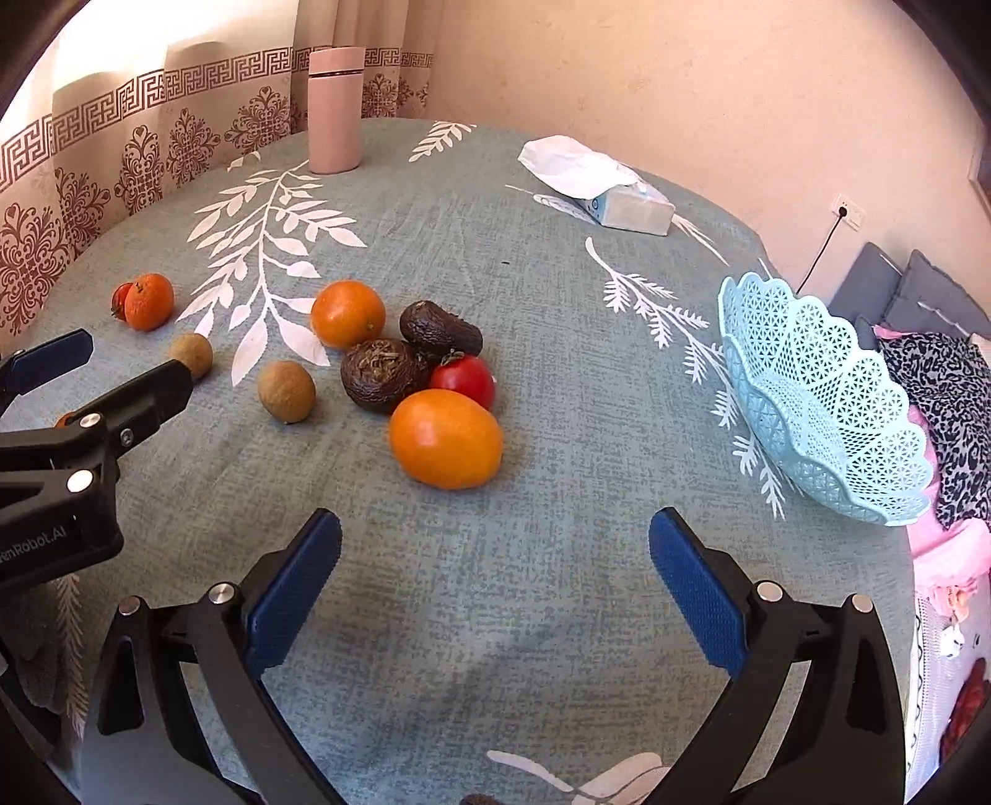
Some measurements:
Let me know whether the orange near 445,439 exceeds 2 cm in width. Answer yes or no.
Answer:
Yes.
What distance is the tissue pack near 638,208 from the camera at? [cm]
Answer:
About 33.1 cm.
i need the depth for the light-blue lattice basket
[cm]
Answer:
About 20.5 cm.
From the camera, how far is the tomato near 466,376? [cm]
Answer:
About 16.2 cm.
